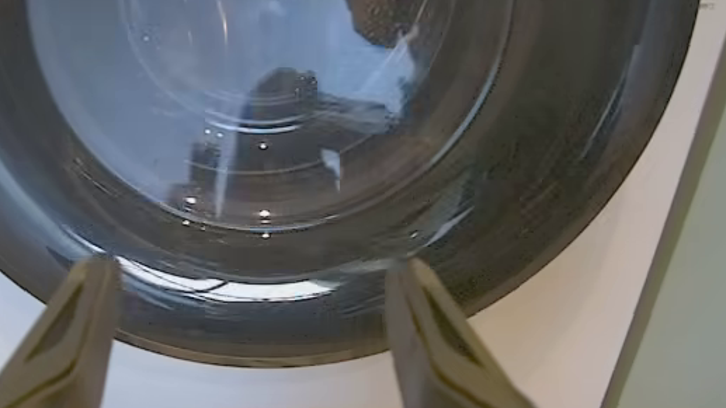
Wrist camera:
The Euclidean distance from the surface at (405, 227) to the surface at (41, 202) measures 24.6 cm.
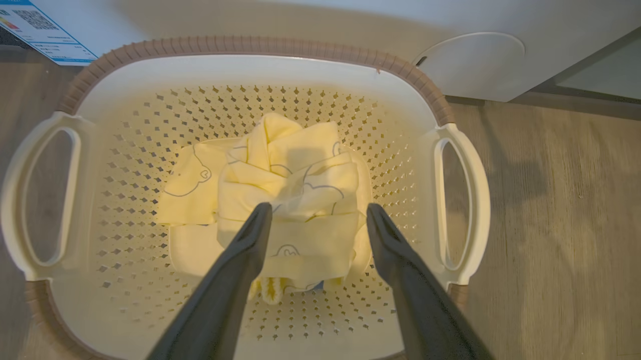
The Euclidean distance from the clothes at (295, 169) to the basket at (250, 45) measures 10.7 cm.
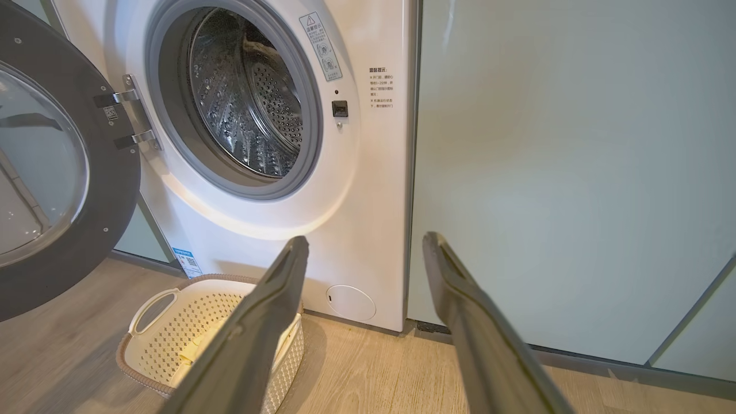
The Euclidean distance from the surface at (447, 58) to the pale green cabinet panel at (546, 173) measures 18.1 cm.
